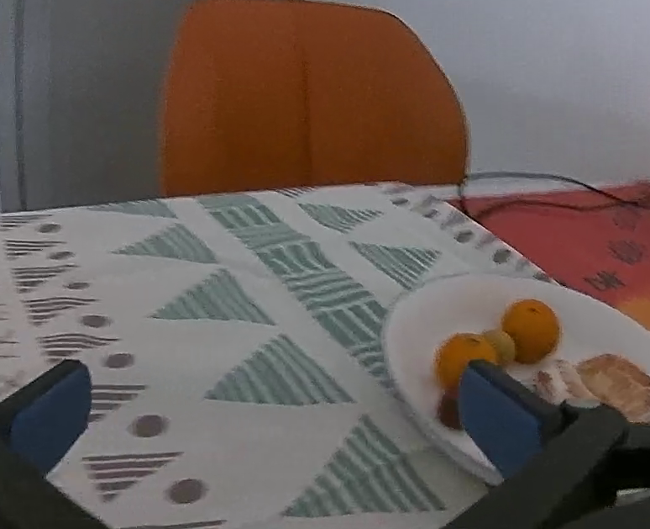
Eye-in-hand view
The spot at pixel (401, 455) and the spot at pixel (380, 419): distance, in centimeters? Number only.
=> 2.9
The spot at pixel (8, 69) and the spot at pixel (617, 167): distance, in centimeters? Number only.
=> 144.4
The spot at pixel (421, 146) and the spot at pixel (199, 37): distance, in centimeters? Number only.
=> 36.1
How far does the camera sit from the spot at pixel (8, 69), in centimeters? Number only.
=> 142.9
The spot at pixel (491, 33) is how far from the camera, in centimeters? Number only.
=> 115.4
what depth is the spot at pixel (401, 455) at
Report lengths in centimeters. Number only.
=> 31.4
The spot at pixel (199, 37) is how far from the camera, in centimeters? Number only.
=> 73.7
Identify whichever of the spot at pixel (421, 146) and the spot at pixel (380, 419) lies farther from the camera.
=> spot at pixel (421, 146)
